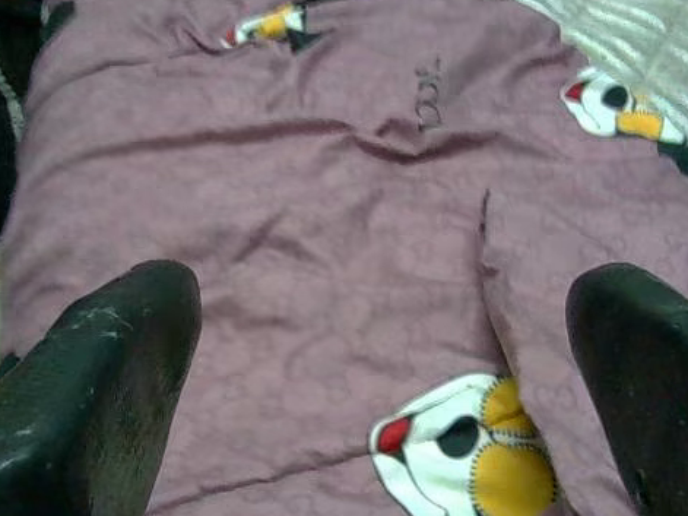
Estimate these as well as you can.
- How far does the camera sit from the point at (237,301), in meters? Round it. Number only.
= 0.33
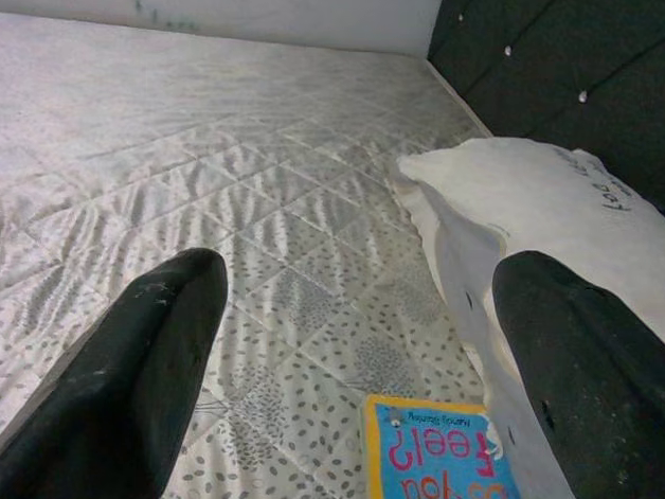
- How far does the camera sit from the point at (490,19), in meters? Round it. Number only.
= 0.99
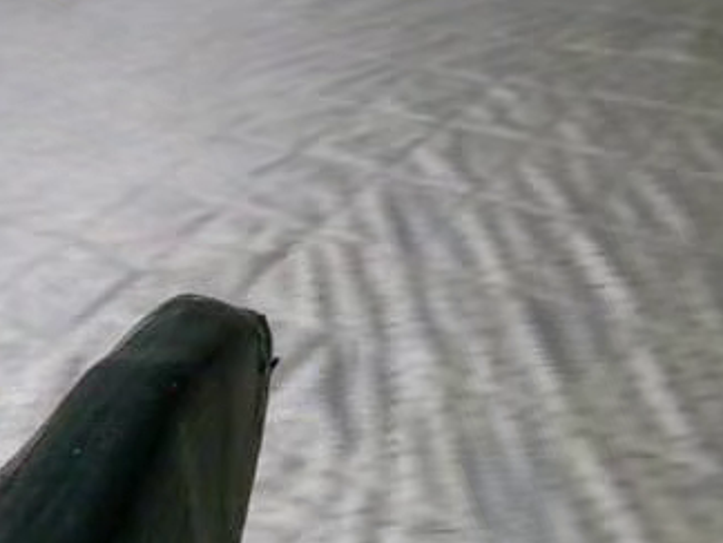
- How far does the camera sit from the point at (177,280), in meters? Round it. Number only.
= 0.73
